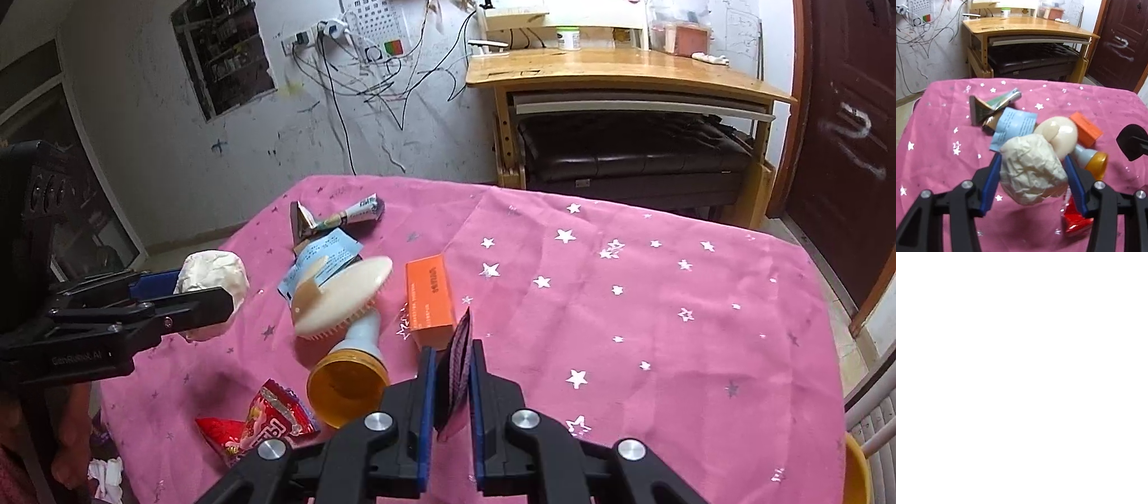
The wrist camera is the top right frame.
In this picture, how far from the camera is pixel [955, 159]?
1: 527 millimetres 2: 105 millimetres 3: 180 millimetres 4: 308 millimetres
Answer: 3
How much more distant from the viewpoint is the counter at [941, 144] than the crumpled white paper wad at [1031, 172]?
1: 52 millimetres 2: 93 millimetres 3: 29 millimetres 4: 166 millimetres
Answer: 2
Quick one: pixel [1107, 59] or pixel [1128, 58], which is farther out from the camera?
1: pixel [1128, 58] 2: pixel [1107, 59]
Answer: 2
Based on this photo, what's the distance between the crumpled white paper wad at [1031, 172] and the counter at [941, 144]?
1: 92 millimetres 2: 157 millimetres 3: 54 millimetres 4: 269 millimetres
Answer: 2
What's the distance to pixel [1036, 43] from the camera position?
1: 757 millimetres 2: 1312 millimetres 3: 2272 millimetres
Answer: 2
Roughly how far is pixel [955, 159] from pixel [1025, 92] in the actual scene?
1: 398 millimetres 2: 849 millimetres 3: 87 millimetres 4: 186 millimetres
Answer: 4
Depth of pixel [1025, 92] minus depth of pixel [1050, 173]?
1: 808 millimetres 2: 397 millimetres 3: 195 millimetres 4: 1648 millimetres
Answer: 3
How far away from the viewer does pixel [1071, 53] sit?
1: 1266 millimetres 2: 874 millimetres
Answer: 1
